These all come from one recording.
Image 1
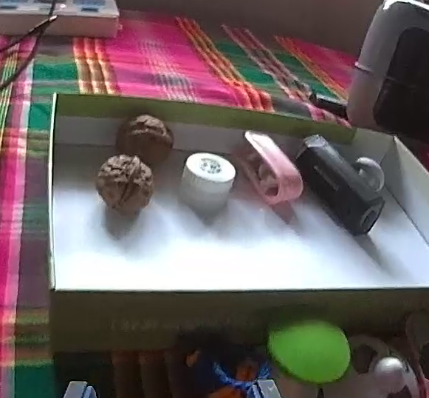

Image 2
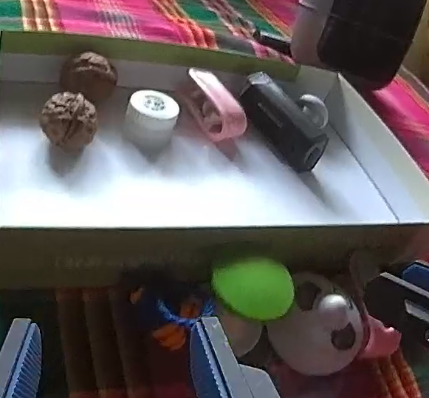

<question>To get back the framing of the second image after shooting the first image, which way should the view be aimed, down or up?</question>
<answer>Down.</answer>
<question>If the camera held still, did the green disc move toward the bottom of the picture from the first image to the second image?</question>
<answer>No.</answer>
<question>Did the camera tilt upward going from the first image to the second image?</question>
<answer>No.</answer>
